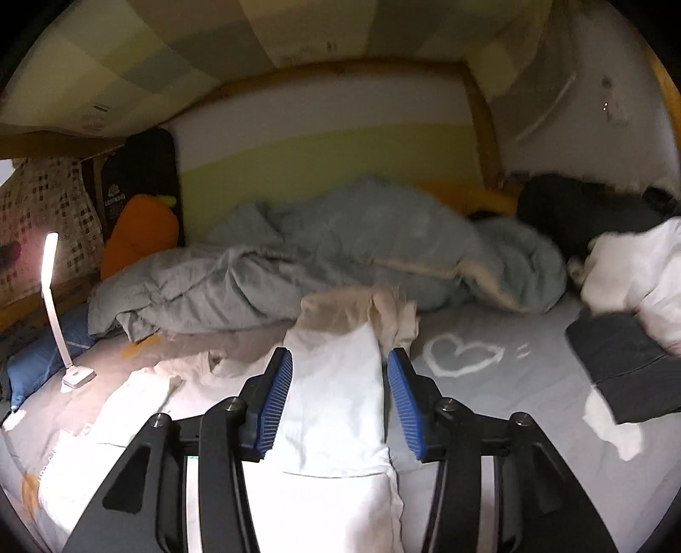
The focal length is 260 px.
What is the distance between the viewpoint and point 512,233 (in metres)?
0.566

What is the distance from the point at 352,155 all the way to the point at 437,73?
0.642 metres

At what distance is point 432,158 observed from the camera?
1.033m

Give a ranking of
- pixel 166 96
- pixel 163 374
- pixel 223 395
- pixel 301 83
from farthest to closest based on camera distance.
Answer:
pixel 301 83 > pixel 166 96 > pixel 163 374 > pixel 223 395

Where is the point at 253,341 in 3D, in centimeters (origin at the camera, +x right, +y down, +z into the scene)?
(-19.1, 12.0, 55.0)

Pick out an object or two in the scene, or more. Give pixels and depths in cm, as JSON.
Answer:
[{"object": "grey duvet", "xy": [297, 264], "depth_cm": 63.0}, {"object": "beige garment", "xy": [362, 310], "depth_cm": 45.2}]

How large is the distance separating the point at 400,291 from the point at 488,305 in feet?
0.655

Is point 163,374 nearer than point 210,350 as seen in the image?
Yes

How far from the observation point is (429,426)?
67 mm

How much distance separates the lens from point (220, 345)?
1.820 ft

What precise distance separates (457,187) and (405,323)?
2.891 ft

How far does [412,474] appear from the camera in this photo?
20.3 centimetres

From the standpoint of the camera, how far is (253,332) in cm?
59.3

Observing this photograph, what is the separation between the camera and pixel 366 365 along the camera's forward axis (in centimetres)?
32.6

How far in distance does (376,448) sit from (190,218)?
1.212m

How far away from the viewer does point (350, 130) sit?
0.988 metres

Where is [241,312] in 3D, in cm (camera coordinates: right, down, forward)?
(-24.1, 6.1, 60.9)

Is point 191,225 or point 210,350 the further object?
point 191,225
